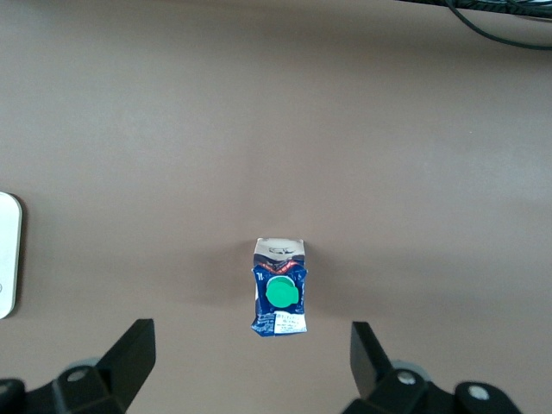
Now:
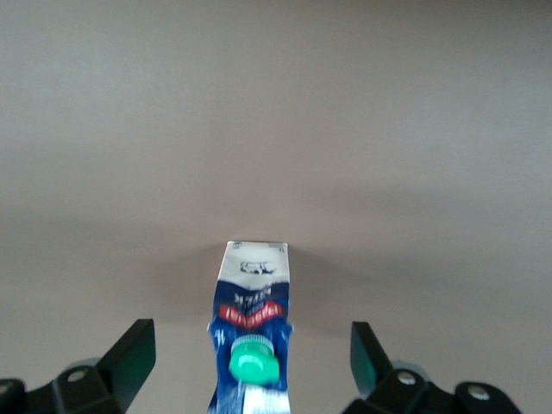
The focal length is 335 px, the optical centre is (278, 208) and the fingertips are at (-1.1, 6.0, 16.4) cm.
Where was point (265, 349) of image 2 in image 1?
[289, 282]
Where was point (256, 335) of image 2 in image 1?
[283, 276]
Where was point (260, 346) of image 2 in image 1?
[286, 281]
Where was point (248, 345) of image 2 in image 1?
[278, 280]
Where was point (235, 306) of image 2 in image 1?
[267, 265]
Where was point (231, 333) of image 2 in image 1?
[267, 274]
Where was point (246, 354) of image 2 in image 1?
[277, 284]
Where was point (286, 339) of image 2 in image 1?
[302, 278]
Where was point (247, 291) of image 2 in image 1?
[274, 260]
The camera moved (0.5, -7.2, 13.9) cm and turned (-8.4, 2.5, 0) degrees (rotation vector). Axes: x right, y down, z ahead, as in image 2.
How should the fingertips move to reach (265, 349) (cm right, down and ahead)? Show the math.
Same point in image 1: (289, 282)
Lens distortion: small
Without the rotation = (289, 282) rotated by (8.4, -2.5, 0) degrees = (274, 232)
Shift in y = 232 - 349 = -117 px
Pixels from centre = 232 - 208 = 24 px
Depth = (focal length * move down - pixels from centre * move ahead) / shift = (335 * (-7.2) - 24 * 13.9) / (-117) = (-2412 - 333.6) / (-117) = -2745.6 / (-117) = 23.5 cm
Right of the camera = (x - centre x) * depth / focal length = (265 - 278) * 23.5 / 335 = -0.9 cm
Down from the camera = (y - centre y) * depth / focal length = (349 - 208) * 23.5 / 335 = 9.9 cm
Offset = (right, down, depth) - fingertips = (-0.9, 9.9, 23.5) - (-1.1, 6.0, 16.4) = (0.2, 3.9, 7.1) cm
Between the fingers? no
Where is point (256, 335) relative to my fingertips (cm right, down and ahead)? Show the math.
Same point in image 1: (283, 276)
Lens distortion: small
Without the rotation = (283, 276) rotated by (8.4, -2.5, 0) degrees = (268, 226)
Shift in y = 226 - 335 = -109 px
Pixels from centre = 226 - 208 = 18 px
Depth = (focal length * move down - pixels from centre * move ahead) / shift = (335 * (-7.2) - 18 * 13.9) / (-109) = (-2412 - 250.2) / (-109) = -2662.2 / (-109) = 24.4 cm
Right of the camera = (x - centre x) * depth / focal length = (256 - 278) * 24.4 / 335 = -1.6 cm
Down from the camera = (y - centre y) * depth / focal length = (335 - 208) * 24.4 / 335 = 9.3 cm
Offset = (right, down, depth) - fingertips = (-1.6, 9.3, 24.4) - (-1.1, 6.0, 16.4) = (-0.5, 3.3, 8.0) cm
Between the fingers? no
